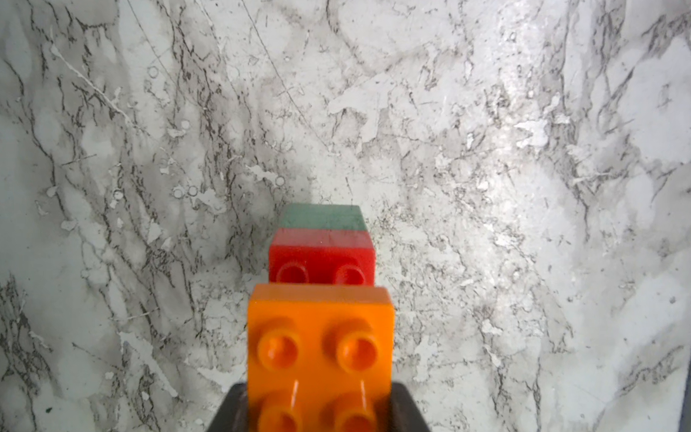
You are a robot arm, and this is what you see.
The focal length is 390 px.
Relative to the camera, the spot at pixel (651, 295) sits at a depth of 9.2 inches.
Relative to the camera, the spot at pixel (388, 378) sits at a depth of 3.3 inches.
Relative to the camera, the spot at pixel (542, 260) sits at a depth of 8.7 inches.
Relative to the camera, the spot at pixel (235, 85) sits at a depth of 7.2 inches.
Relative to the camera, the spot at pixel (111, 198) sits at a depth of 7.5 inches.
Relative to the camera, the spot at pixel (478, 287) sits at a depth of 8.8 inches.
